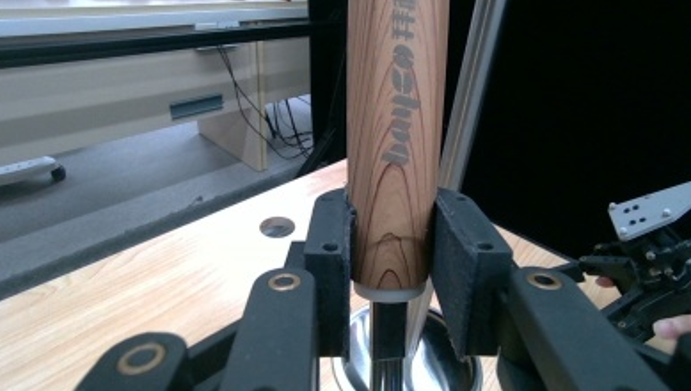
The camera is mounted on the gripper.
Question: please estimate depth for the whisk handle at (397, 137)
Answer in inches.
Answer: approximately 3.6 inches

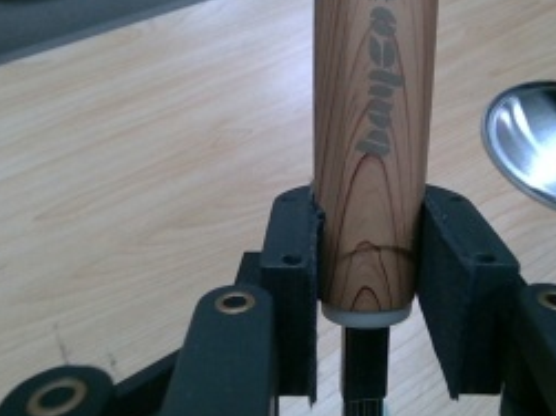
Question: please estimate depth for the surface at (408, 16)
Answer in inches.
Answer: approximately 3.4 inches

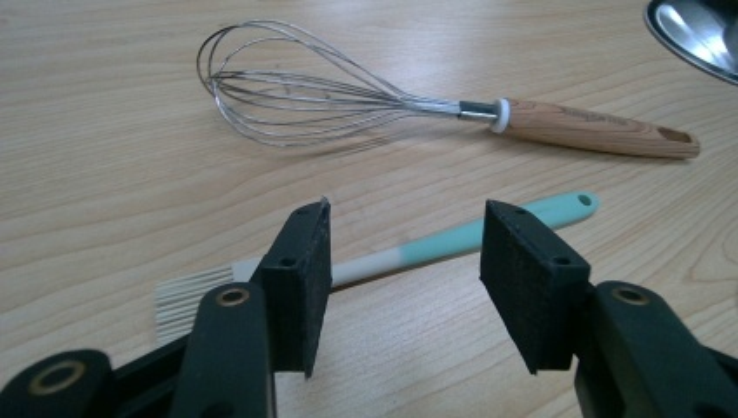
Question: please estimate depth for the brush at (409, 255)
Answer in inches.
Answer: approximately 6.5 inches

